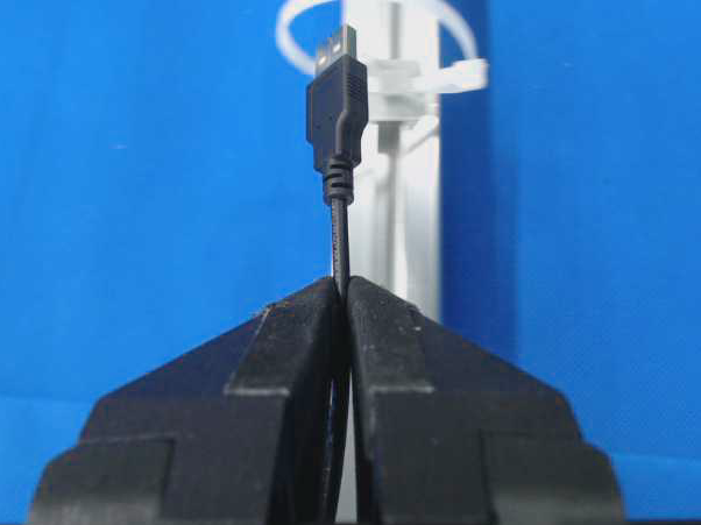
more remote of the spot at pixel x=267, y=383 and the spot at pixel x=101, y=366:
spot at pixel x=101, y=366
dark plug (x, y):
x=335, y=104
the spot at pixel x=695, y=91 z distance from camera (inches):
10
